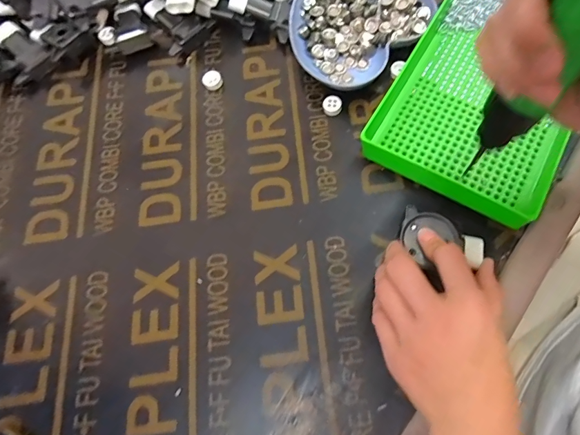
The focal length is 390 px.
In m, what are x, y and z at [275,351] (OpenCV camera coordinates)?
(-0.009, 0.100, 0.310)

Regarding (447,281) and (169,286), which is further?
(169,286)

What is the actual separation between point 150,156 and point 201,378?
199mm

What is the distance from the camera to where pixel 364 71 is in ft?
1.22

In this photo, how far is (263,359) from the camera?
0.31 m

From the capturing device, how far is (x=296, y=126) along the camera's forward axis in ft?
1.21

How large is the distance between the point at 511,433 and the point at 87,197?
0.37 meters

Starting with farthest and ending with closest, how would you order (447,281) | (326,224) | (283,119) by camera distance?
(283,119) → (326,224) → (447,281)

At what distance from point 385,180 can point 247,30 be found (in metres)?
0.21

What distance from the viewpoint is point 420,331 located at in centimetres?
24.2

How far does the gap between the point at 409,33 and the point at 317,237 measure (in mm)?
217

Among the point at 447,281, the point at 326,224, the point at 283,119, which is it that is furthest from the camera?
the point at 283,119

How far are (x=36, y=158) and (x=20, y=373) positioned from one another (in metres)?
0.19

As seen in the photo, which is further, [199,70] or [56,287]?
[199,70]

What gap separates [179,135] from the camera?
386 mm

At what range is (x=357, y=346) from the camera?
30.1cm

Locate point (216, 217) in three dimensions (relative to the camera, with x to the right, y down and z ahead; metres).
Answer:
(-0.061, -0.002, 0.355)

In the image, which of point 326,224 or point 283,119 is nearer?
point 326,224

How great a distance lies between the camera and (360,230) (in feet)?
1.08

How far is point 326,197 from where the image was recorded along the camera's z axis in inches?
13.49

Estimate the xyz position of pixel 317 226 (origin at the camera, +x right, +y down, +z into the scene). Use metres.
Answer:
(0.026, 0.007, 0.336)

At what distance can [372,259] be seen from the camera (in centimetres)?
32.0

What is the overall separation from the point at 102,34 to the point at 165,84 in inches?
3.66
